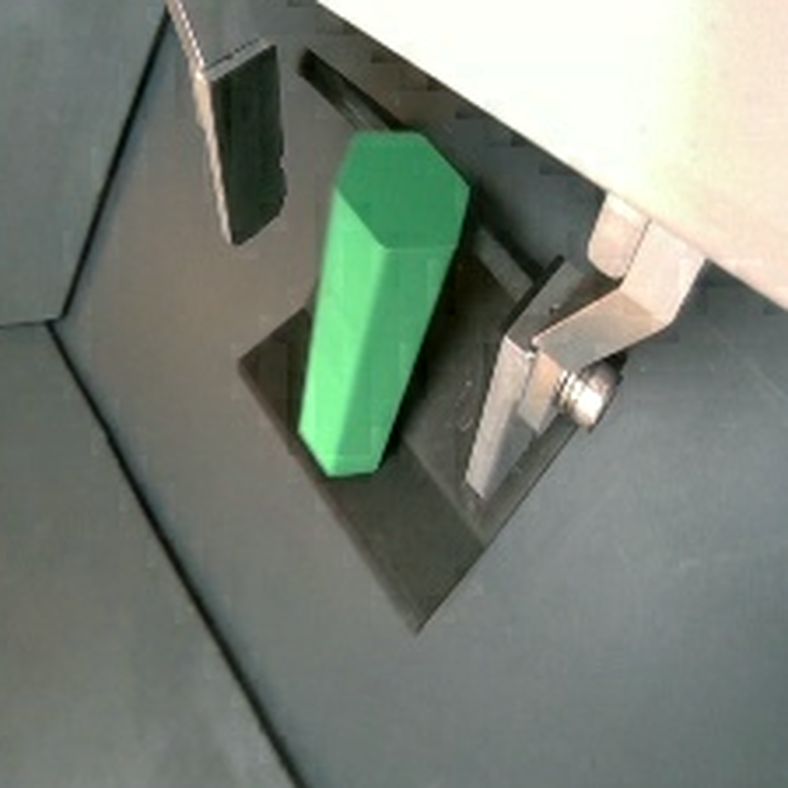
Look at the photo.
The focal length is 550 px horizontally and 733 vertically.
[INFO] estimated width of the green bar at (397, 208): 3.6 cm
